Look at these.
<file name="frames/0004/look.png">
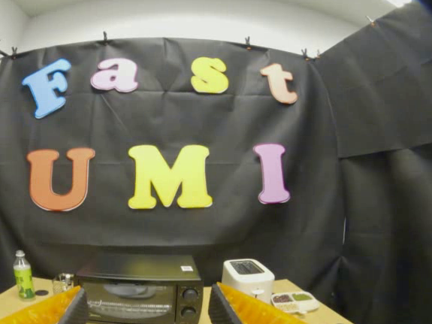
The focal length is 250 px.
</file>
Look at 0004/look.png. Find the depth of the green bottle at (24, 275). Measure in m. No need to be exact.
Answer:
0.51
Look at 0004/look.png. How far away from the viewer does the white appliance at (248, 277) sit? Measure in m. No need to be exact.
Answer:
0.60
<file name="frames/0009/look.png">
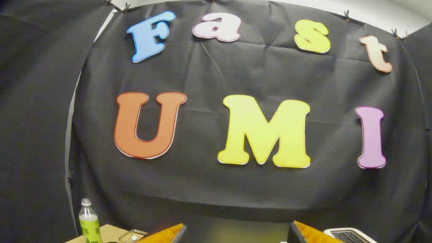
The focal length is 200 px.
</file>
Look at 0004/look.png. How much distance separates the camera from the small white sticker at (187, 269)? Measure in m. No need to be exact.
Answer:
0.60
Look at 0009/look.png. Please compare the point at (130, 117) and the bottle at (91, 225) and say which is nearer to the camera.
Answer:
bottle at (91, 225)
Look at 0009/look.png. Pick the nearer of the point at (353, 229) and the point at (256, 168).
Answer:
point at (353, 229)
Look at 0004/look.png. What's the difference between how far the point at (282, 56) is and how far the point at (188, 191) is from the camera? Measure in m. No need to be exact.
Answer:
0.32
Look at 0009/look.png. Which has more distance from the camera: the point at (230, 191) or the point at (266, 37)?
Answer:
point at (266, 37)
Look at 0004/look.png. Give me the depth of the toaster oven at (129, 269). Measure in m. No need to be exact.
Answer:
0.56
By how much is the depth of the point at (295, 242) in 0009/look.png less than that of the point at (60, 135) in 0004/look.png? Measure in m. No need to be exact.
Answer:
0.85
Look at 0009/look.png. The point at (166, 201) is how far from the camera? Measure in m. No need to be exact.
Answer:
0.66
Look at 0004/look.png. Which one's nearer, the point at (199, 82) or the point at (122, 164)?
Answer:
point at (122, 164)
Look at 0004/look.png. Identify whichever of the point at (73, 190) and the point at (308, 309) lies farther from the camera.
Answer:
point at (73, 190)
